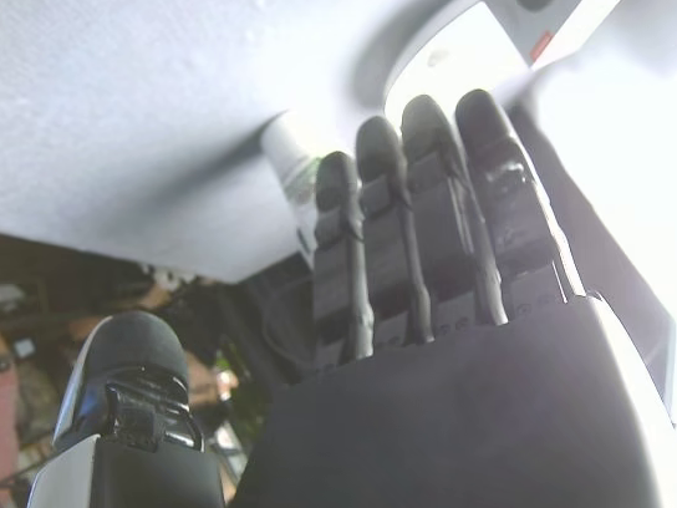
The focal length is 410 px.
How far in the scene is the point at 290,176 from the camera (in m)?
0.351

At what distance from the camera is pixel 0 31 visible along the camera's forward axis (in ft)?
0.636

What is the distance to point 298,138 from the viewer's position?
1.178 feet

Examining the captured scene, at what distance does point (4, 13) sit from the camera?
18.7 cm

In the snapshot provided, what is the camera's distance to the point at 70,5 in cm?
19.9
